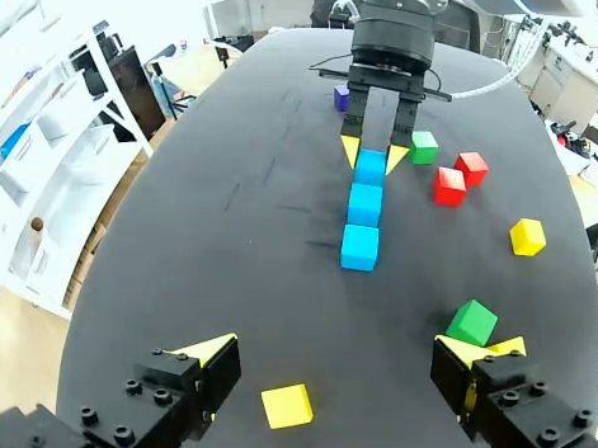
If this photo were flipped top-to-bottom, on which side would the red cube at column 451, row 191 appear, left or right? right
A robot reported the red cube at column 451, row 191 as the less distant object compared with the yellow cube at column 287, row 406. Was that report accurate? no
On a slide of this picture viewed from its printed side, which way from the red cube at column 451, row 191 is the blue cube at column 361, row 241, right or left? left
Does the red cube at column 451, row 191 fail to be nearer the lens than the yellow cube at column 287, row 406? yes
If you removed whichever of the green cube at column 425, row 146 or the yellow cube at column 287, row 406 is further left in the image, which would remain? the green cube
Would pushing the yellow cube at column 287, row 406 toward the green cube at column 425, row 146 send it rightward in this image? yes
